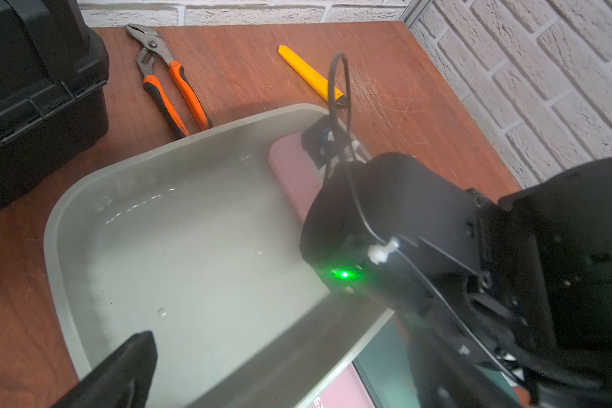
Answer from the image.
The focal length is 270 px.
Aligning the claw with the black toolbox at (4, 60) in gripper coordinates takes 18.4 centimetres left and 7.6 centimetres up.
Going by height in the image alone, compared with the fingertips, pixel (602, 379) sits lower.
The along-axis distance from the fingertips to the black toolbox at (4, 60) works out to 13.2 centimetres.
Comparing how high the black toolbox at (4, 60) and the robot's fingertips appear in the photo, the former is higher.
